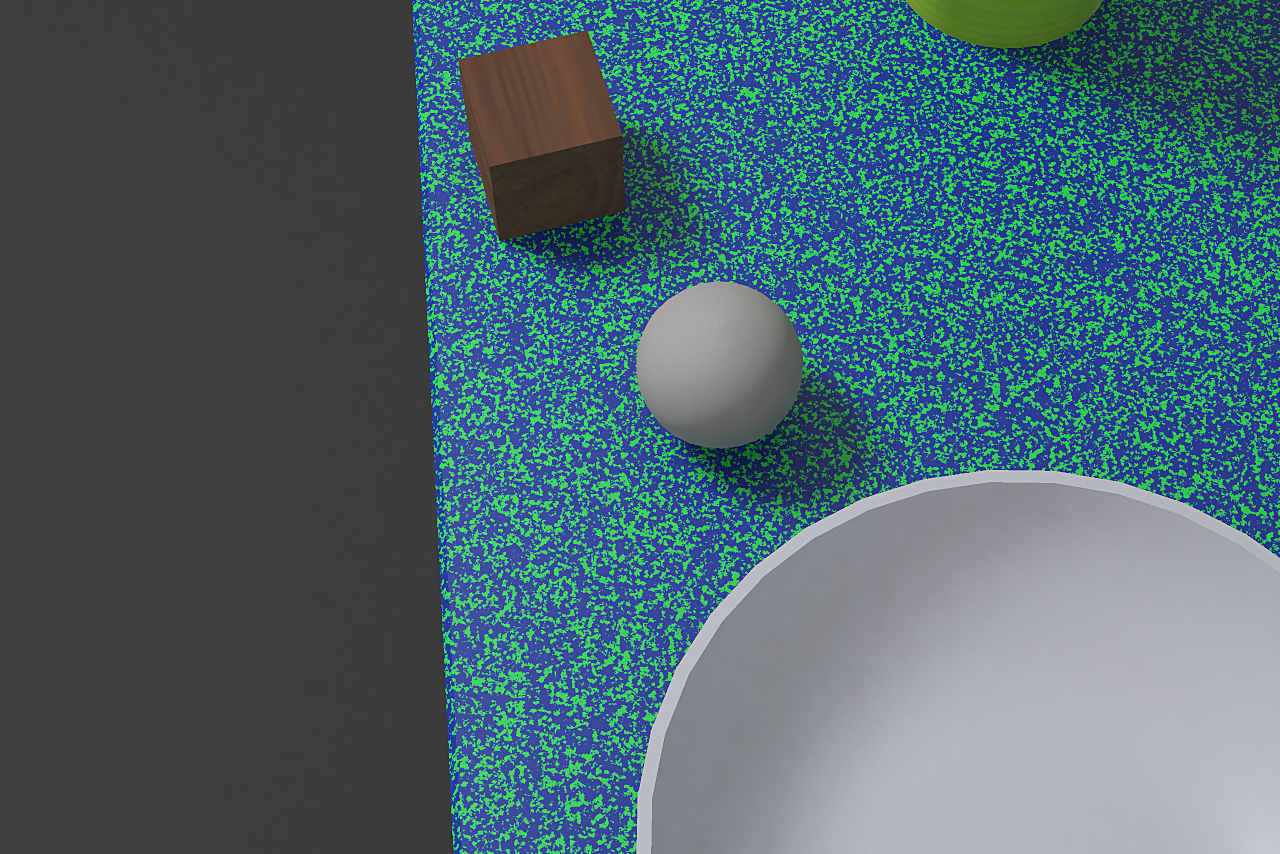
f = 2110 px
Q1. Distance of the spot at (x=208, y=820) from the lens?
a. 1164 millimetres
b. 575 millimetres
c. 2355 millimetres
A1. a

Q2. For this image, determine the depth of the block at (x=544, y=135).
a. 1109 millimetres
b. 519 millimetres
A2. b

Q3. Between the ball at (x=719, y=365) and the block at (x=544, y=135), what's the distance?
a. 163 millimetres
b. 79 millimetres
c. 336 millimetres
d. 38 millimetres
A3. b

Q4. I'm trying to tell which is farther from the camera, the spot at (x=414, y=185) or the ball at (x=719, y=365).
a. the ball at (x=719, y=365)
b. the spot at (x=414, y=185)
A4. b

Q5. Say the depth of the spot at (x=1120, y=831).
a. 467 millimetres
b. 235 millimetres
A5. a

Q6. Does the spot at (x=1245, y=668) lie farther from the camera than the spot at (x=261, y=331)?
a. Yes
b. No
A6. b

Q7. Is the spot at (x=221, y=327) at less than 920 millimetres from the camera?
a. Yes
b. No
A7. b

